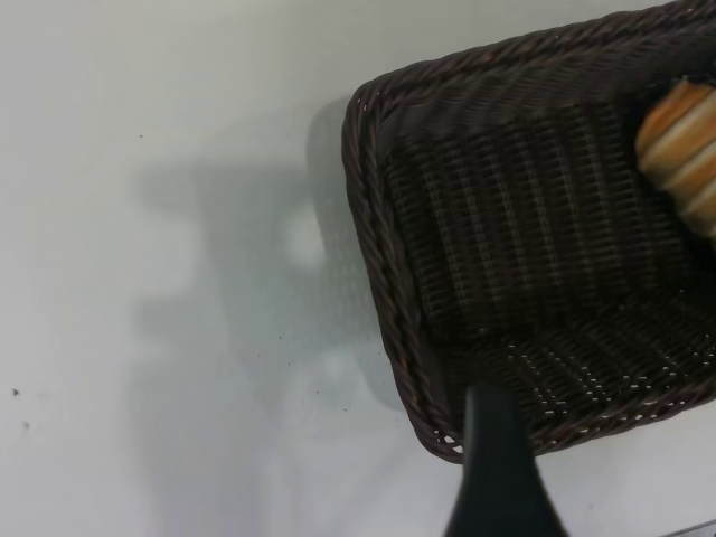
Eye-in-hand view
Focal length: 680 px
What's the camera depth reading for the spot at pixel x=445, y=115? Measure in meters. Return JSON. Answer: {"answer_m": 0.408}
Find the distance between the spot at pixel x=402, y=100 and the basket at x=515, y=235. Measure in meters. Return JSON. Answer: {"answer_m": 0.154}
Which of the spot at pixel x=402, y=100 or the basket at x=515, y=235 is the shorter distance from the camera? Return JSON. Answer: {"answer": "spot at pixel x=402, y=100"}
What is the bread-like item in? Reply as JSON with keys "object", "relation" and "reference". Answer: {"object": "bread-like item", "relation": "in", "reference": "woven basket"}
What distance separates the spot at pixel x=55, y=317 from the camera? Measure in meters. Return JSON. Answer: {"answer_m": 0.406}
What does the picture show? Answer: A dark brown woven basket on a pale surface, with a golden-brown, bread-like item inside at the right and a blurry dark gripper finger at the bottom.
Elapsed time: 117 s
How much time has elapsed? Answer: 117 s
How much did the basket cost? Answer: Can't tell from the photo.
